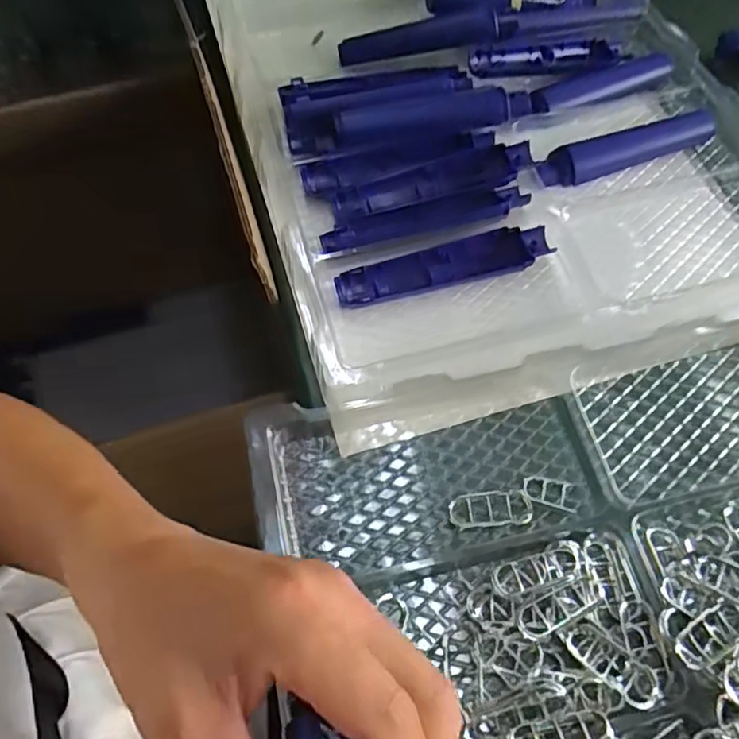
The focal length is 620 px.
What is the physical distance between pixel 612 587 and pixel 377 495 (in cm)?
15.1

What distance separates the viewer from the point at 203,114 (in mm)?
643

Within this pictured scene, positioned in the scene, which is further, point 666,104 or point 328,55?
point 328,55

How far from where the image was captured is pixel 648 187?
525 mm

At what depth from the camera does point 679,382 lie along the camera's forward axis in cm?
43.0

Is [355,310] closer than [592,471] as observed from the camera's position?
No

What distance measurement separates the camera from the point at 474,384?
1.362 feet

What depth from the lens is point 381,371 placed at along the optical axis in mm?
413

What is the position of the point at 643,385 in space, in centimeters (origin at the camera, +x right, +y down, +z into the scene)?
(19.4, 1.2, 43.0)

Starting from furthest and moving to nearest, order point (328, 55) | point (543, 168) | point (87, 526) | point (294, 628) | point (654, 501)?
point (328, 55)
point (543, 168)
point (654, 501)
point (87, 526)
point (294, 628)

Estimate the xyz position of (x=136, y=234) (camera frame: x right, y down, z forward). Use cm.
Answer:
(-30.1, -17.5, 82.6)

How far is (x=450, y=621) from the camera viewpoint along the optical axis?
35.8cm

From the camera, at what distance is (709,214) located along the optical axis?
507 millimetres

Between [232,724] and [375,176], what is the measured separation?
1.382 feet

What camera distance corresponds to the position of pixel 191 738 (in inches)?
7.65

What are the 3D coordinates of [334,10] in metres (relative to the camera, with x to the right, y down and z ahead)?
(-0.035, -0.379, 0.665)

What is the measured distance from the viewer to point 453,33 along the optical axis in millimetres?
575

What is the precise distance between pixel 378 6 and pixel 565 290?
16.16 inches

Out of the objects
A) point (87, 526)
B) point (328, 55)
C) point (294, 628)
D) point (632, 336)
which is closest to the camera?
point (294, 628)

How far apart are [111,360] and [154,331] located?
8.7cm

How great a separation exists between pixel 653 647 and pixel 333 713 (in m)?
0.24

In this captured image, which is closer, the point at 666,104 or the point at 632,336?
the point at 632,336

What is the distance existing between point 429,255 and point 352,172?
0.349ft
